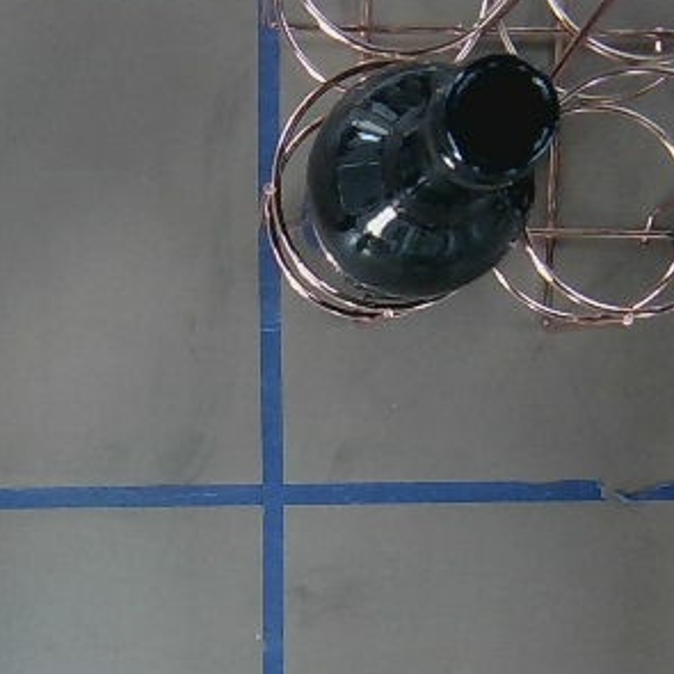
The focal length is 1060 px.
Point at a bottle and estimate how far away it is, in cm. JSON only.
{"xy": [469, 124], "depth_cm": 23.3}
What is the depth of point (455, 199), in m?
0.299
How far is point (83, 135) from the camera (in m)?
0.482
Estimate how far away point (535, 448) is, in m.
0.493
